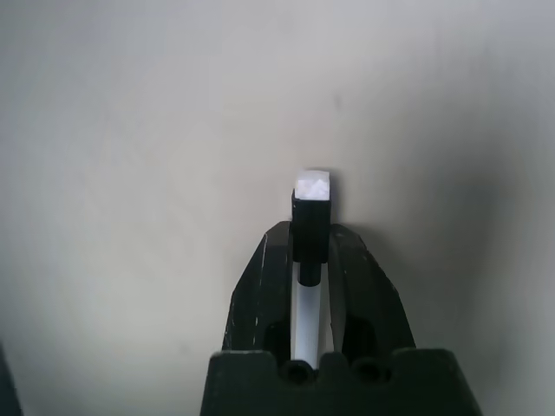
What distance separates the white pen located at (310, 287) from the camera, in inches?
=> 5.1
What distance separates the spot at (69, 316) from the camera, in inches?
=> 6.2
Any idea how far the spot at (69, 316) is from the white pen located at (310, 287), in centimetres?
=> 11.6
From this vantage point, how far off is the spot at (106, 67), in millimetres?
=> 121
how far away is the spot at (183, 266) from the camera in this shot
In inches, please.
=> 5.6
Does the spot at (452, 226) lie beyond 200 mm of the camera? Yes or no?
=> no
